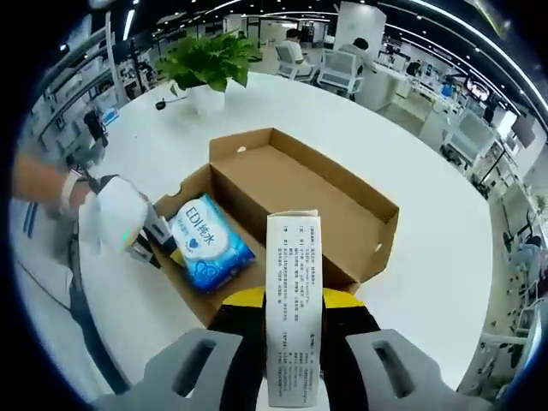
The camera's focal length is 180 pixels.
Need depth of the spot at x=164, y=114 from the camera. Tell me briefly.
Its depth is about 60.2 centimeters.

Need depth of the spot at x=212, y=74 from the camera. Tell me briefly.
The spot at x=212, y=74 sits about 41.3 centimeters away.

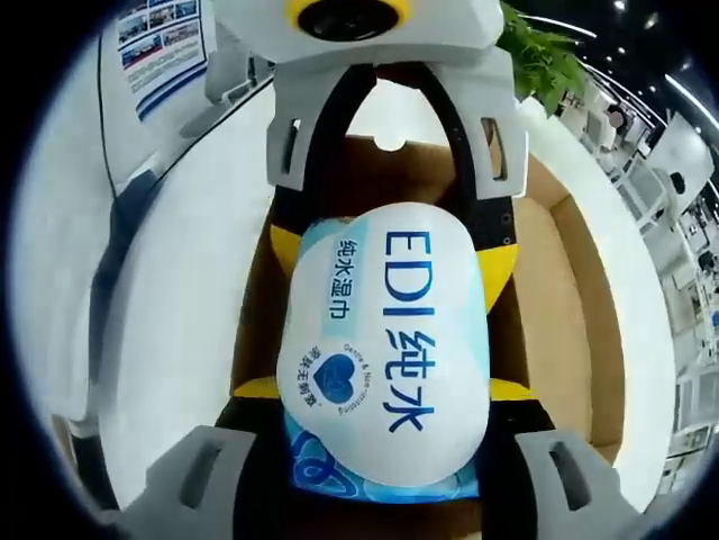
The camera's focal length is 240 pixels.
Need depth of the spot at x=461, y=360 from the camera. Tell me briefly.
Its depth is about 7.0 centimeters.

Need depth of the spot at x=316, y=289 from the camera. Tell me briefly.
The spot at x=316, y=289 sits about 8.6 centimeters away.

